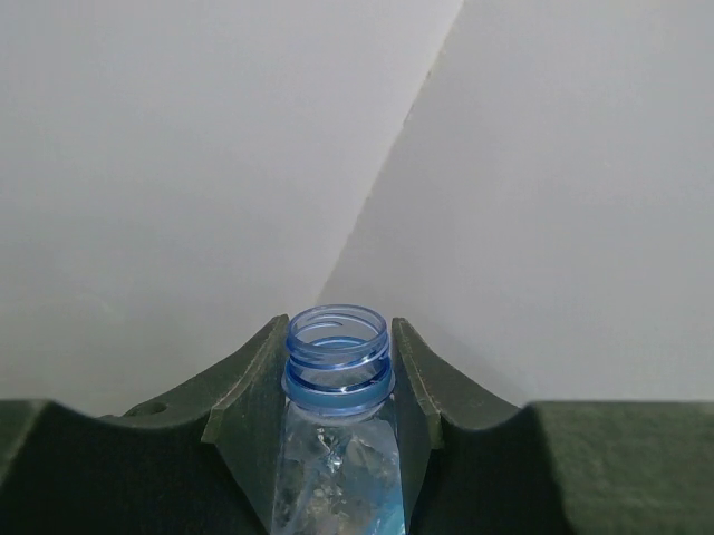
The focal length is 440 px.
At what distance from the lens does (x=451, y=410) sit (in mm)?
72

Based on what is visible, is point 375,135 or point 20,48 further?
point 375,135

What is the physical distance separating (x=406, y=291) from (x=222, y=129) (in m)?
0.29

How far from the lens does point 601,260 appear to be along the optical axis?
398 millimetres

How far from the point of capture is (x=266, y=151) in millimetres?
331

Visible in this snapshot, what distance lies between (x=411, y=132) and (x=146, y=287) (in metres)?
0.31

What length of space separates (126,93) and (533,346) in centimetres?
41.1

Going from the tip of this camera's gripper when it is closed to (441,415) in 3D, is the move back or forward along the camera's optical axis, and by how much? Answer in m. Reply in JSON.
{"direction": "back", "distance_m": 0.081}

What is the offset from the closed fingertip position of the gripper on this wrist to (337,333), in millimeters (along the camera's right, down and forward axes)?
(-2, 3, 10)

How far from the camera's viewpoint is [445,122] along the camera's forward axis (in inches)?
17.58

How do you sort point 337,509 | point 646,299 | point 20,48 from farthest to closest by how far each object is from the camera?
point 646,299 → point 20,48 → point 337,509

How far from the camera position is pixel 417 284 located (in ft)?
1.66

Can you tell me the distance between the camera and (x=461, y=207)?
45.9 cm

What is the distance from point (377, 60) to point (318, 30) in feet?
0.28

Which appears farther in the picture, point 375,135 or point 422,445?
point 375,135

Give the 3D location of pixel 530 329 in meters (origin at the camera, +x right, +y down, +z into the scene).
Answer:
(0.175, 0.058, 0.448)

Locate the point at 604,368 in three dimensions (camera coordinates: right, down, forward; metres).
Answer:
(0.234, 0.092, 0.417)

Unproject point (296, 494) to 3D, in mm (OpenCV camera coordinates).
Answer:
(-21, 71, 140)

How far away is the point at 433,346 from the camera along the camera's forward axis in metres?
0.51

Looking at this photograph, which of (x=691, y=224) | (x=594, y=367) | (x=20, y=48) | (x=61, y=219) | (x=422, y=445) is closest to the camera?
(x=422, y=445)

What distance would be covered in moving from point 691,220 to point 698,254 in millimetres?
30

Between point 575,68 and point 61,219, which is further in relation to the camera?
point 575,68

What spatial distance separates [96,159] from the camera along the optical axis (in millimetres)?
233

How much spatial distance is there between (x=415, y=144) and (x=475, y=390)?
0.42m

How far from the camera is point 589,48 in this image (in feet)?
1.20

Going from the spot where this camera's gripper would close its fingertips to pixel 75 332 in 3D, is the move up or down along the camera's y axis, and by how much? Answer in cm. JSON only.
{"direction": "down", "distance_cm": 2.1}

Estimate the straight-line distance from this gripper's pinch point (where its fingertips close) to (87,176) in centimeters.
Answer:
18.0
